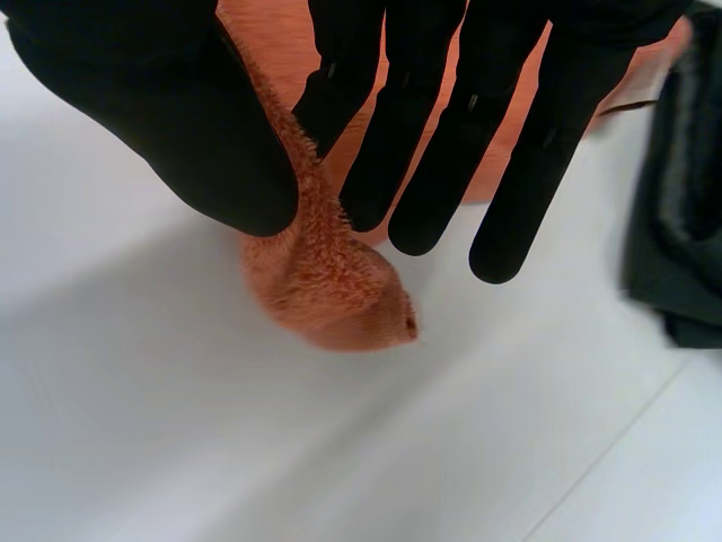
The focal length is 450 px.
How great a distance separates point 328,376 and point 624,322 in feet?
0.582

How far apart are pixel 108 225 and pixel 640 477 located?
0.298 meters

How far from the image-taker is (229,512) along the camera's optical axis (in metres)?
0.183

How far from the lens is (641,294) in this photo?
0.865 feet

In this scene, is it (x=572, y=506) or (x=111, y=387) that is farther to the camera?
(x=572, y=506)

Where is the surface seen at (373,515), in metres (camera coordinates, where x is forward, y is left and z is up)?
(0.199, -0.008, -0.112)

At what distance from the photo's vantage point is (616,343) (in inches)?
9.91

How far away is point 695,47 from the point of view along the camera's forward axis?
12.45 inches

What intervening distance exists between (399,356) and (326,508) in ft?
0.245

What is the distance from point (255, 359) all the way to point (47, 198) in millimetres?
109

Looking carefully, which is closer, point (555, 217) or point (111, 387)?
point (111, 387)

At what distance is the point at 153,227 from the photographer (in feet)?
0.630

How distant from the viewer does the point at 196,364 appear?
0.188 meters

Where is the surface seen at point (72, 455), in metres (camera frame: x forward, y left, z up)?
(0.170, 0.110, -0.073)

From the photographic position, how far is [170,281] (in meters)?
0.191

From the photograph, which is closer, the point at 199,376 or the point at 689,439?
the point at 199,376

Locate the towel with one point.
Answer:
(327, 282)

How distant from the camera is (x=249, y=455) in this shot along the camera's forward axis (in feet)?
0.619
